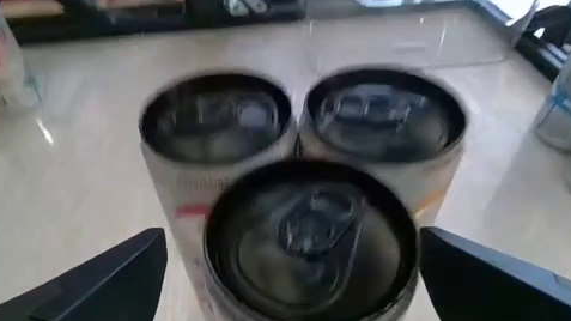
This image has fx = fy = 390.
farther from camera (pixel (475, 90) vs pixel (36, 192)) - Pixel (475, 90).
closer: pixel (274, 231) or pixel (128, 102) - Pixel (274, 231).
depth at pixel (485, 319) - 3.2 inches.
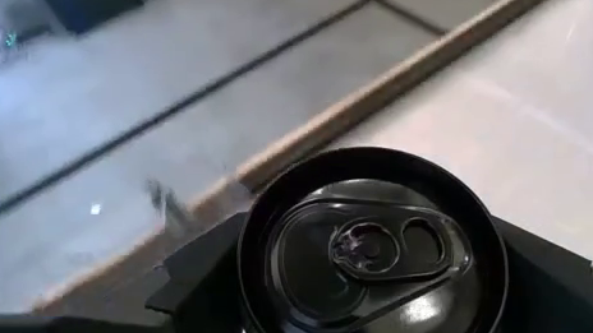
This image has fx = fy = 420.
farther from camera (pixel (575, 309) vs pixel (187, 160)) - Pixel (187, 160).
closer: pixel (394, 153) or pixel (212, 207) - Pixel (394, 153).
depth at pixel (156, 254) - 14.8 inches.
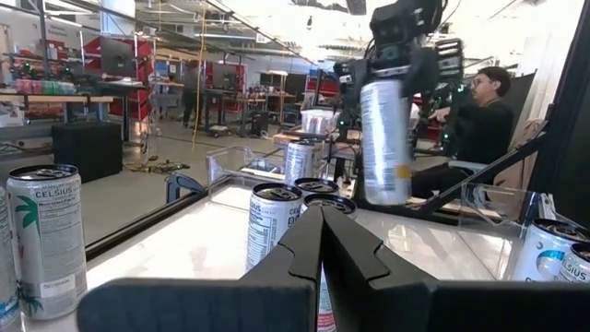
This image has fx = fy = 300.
farther from camera (pixel (230, 164) vs pixel (289, 29)) - Pixel (289, 29).
closer: pixel (114, 154) or pixel (254, 97) - Pixel (114, 154).
depth at pixel (289, 175) - 24.6 inches.
